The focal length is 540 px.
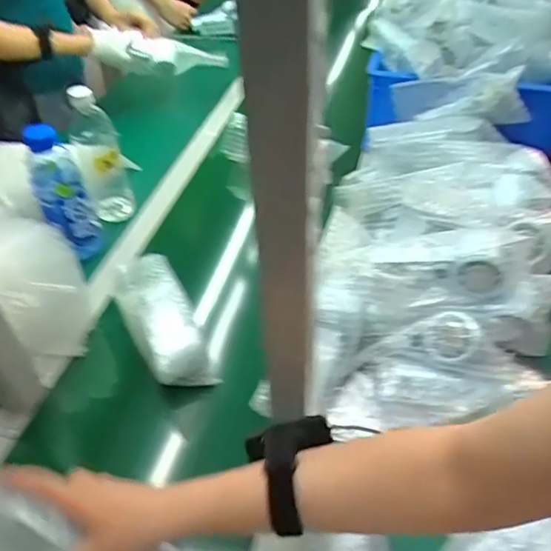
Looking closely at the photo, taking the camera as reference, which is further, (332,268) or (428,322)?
(332,268)

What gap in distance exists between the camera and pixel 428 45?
86.3cm

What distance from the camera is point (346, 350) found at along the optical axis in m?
0.621

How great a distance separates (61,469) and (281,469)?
43.7cm

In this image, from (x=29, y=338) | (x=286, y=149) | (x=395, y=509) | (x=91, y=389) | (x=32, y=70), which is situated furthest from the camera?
(x=32, y=70)

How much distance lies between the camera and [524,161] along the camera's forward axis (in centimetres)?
77.8

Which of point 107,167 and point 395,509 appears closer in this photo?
point 395,509

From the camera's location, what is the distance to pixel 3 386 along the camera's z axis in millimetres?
617

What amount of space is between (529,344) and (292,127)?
45.5 centimetres

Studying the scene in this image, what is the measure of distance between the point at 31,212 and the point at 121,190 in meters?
0.173

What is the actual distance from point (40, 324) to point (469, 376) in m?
0.499

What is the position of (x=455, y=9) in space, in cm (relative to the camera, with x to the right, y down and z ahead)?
(26.3, -38.9, 79.2)

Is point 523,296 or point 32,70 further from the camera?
point 32,70

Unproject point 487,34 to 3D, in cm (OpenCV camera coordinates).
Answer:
(34.6, -39.3, 88.2)

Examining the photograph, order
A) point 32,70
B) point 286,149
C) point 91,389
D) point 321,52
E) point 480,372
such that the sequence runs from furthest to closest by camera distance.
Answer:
point 321,52 > point 32,70 > point 91,389 > point 480,372 > point 286,149

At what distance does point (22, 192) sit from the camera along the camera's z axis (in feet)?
2.604

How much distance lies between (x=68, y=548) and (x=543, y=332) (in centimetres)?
52.7

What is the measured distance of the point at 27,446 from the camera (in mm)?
696

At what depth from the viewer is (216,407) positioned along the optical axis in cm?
68.1

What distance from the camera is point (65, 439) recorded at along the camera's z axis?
27.94 inches

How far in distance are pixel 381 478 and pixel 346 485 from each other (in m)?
0.025

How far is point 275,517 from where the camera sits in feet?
1.289

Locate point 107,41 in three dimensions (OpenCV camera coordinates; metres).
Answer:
(-0.332, -0.463, 1.071)
